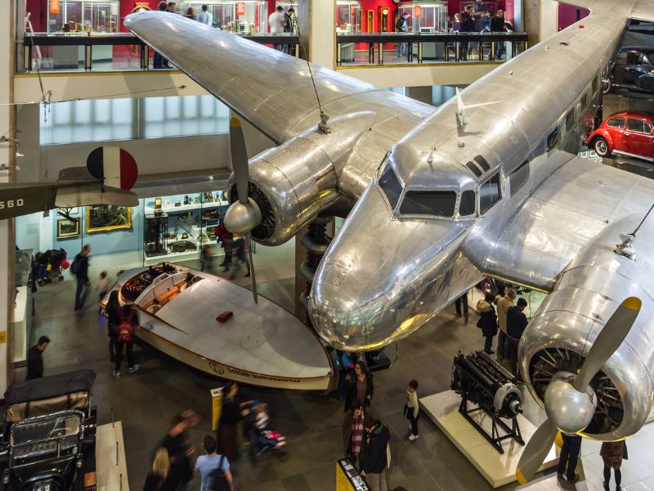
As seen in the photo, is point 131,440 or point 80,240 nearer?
point 131,440

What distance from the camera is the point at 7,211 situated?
863 cm

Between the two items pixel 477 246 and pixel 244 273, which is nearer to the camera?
pixel 477 246

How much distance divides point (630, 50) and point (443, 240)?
10998 mm

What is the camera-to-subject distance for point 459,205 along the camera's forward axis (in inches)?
257

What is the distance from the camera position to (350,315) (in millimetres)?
5805

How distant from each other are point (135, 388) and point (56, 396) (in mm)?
2241

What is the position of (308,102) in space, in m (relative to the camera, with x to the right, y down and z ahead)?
(-0.33, -2.56, 10.17)

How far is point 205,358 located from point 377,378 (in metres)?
3.19

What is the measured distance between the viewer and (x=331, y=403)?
9758mm

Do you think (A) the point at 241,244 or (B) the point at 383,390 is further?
(A) the point at 241,244

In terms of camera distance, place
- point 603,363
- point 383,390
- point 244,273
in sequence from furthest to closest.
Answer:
point 244,273, point 383,390, point 603,363

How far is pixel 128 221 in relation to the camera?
53.0ft

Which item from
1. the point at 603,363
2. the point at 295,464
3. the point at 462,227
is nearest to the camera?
the point at 603,363

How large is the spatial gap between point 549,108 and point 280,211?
13.4 feet

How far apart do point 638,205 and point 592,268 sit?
2048 mm

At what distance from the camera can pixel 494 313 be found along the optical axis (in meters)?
10.9

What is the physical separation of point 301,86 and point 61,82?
4668mm

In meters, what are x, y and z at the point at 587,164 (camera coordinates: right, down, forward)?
(4.00, -1.25, 8.70)

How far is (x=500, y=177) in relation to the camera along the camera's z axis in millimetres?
6953

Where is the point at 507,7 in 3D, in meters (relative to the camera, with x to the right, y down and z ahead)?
(5.73, -7.55, 18.00)

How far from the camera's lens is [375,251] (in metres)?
6.18

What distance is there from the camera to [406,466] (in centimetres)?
822
